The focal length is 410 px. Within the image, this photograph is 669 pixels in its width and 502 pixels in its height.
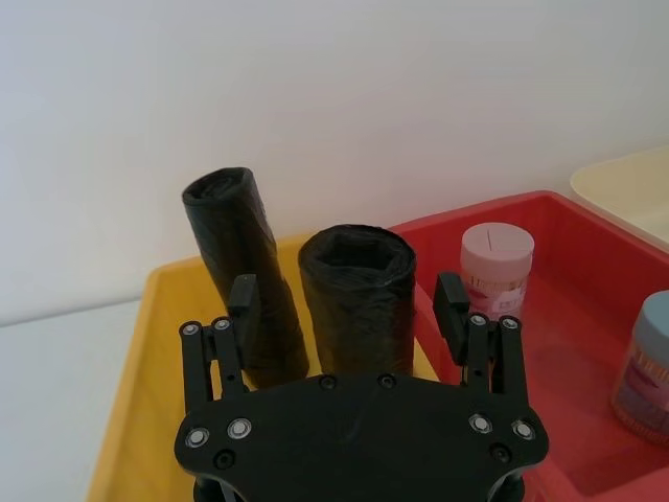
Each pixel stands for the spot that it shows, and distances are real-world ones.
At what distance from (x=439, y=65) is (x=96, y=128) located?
11.48 inches

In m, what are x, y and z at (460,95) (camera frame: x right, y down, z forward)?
(0.119, -0.147, 0.384)

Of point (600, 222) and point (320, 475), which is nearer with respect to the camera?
point (320, 475)

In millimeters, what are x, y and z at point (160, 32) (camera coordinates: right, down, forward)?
(-124, -158, 293)

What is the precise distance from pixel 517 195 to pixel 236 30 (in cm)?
30.5

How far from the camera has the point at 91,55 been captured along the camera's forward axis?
11.41 inches

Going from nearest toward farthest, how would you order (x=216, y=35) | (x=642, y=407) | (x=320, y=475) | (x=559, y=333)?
(x=320, y=475)
(x=642, y=407)
(x=216, y=35)
(x=559, y=333)

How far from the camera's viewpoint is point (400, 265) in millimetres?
158

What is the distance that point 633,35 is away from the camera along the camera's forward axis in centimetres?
41.0

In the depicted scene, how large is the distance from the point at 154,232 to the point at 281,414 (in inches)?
12.55

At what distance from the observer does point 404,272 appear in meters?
0.155

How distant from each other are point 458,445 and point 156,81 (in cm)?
31.8

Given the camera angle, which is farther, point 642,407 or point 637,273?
point 637,273

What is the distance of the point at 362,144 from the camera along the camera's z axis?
37.7 centimetres

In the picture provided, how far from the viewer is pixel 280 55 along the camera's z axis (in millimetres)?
324

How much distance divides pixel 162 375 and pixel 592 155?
1.619 feet

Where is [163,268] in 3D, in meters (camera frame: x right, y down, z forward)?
(-0.153, 0.014, 0.371)

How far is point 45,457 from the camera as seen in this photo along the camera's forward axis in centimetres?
30.3

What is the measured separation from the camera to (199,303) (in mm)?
386

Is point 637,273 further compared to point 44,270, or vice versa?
point 44,270

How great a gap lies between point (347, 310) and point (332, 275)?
0.047 feet

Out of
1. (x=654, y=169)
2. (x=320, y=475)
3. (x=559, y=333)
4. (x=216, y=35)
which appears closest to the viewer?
(x=320, y=475)

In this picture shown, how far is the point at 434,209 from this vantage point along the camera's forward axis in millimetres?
430
